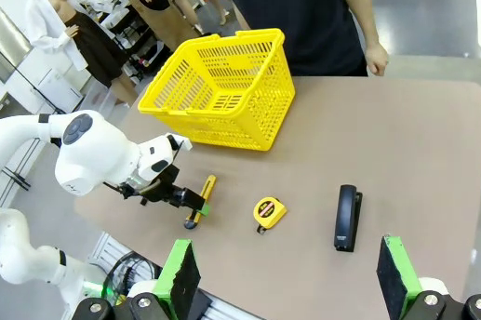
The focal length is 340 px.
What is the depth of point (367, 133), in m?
0.71
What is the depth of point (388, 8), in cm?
242.7
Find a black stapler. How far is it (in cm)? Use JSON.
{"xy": [346, 218], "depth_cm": 57.4}
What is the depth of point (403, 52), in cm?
209.2
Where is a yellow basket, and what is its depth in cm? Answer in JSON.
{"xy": [223, 91], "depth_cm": 100.2}
